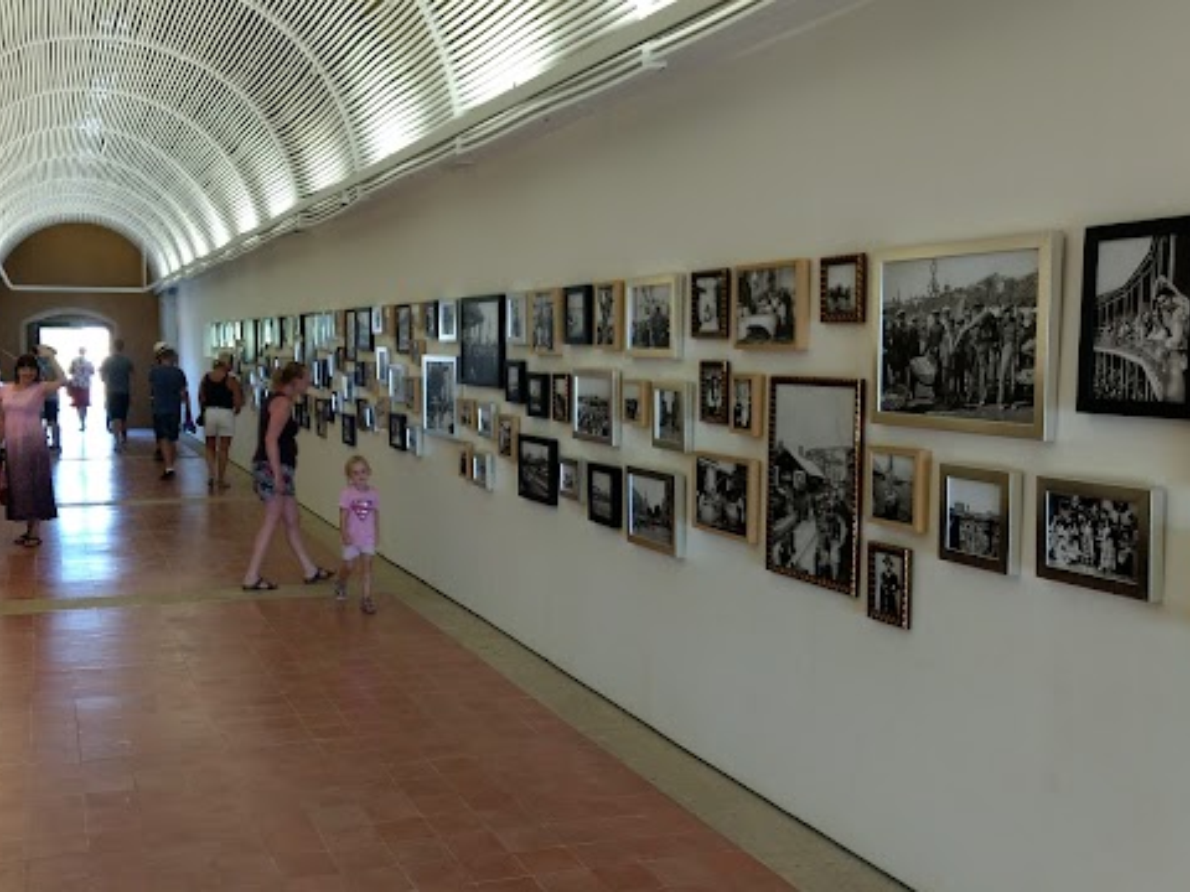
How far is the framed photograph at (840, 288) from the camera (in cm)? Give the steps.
Opposite edges: (843, 254), (843, 324)
True size ≈ 28.8 cm
Size in the image = 324 - 254 = 70 px
Focal length ≈ 1250 px
Depth = focal length × true size / size in the image = 1250 × 28.8 / 70 = 514.3 cm
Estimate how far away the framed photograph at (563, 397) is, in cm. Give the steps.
Opposite edges: (561, 372), (561, 422)
True size ≈ 32.3 cm
Size in the image = 422 - 372 = 50 px
Depth = focal length × true size / size in the image = 1250 × 32.3 / 50 = 807.5 cm
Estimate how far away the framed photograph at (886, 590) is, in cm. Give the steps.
Opposite edges: (889, 543), (888, 625)
True size ≈ 32.5 cm
Size in the image = √((889 - 888)² + (625 - 543)²) = 82 px
Depth = focal length × true size / size in the image = 1250 × 32.5 / 82 = 495.4 cm
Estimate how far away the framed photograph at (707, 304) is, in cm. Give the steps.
Opposite edges: (712, 269), (711, 339)
True size ≈ 34.7 cm
Size in the image = √((712 - 711)² + (339 - 269)²) = 70 px
Depth = focal length × true size / size in the image = 1250 × 34.7 / 70 = 619.6 cm
